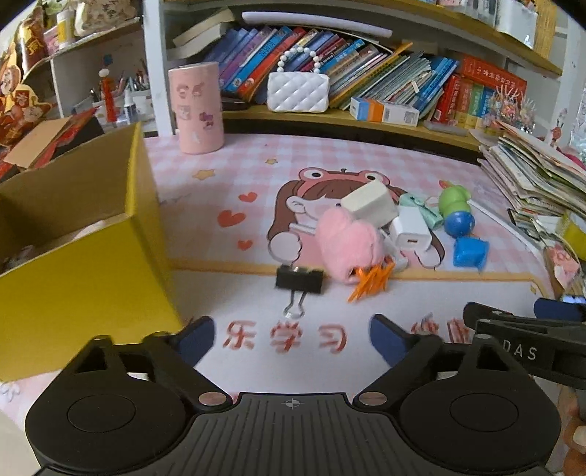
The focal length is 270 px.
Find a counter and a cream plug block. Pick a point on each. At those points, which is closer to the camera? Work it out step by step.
Counter: at (256, 176), depth ≈ 40.0 cm
Cream plug block: at (370, 201), depth ≈ 27.8 cm
Compare the depths: 27.8 < 40.0
Closer to the camera: cream plug block
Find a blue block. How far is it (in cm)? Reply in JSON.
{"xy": [471, 253], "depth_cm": 26.9}
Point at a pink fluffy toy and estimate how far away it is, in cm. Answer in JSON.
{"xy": [348, 244], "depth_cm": 22.8}
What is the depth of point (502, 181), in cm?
42.2
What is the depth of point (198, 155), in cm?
45.3
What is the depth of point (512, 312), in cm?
23.3
